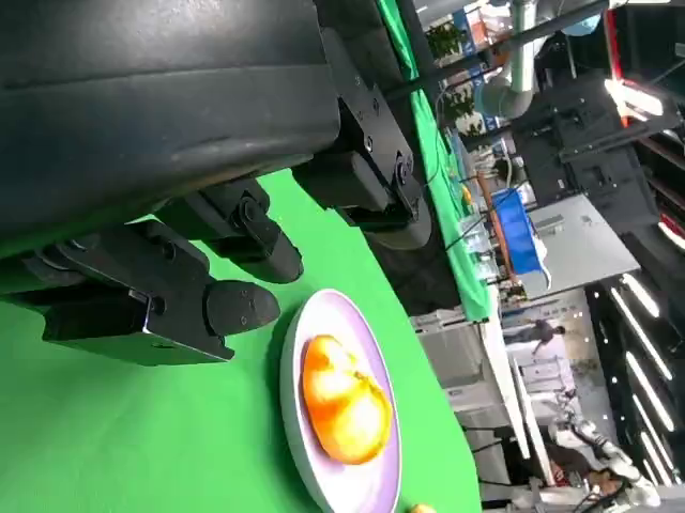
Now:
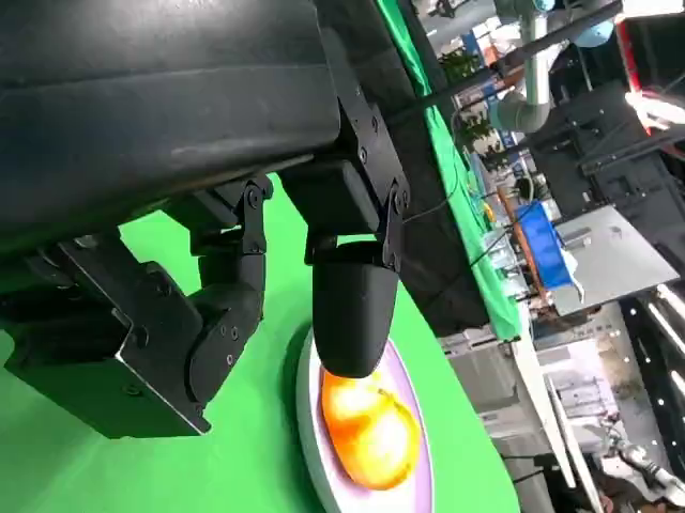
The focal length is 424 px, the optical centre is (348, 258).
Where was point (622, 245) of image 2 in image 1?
[590, 234]
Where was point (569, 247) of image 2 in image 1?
[541, 234]
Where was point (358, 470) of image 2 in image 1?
[334, 447]
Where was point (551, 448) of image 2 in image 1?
[510, 421]
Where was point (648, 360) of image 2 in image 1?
[606, 341]
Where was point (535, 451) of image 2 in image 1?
[495, 423]
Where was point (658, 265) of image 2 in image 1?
[622, 255]
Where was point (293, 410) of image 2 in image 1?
[277, 392]
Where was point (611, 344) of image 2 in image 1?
[574, 325]
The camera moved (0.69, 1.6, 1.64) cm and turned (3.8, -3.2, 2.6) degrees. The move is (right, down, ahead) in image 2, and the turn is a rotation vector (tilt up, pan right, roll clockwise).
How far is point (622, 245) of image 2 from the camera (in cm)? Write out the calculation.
In image 1: (590, 234)
Lens distortion: small
Without the rotation = (590, 234) rotated by (-3.8, 3.2, -2.6) degrees = (621, 250)
Shift in y = 250 - 245 = 5 px, too small to triangulate
Depth ~ 147.9 cm
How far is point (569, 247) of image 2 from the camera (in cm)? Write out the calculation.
In image 1: (541, 234)
Lens distortion: small
Without the rotation = (541, 234) rotated by (-3.8, 3.2, -2.6) degrees = (569, 252)
Shift in y = 252 - 247 = 5 px, too small to triangulate
Depth ~ 158.7 cm
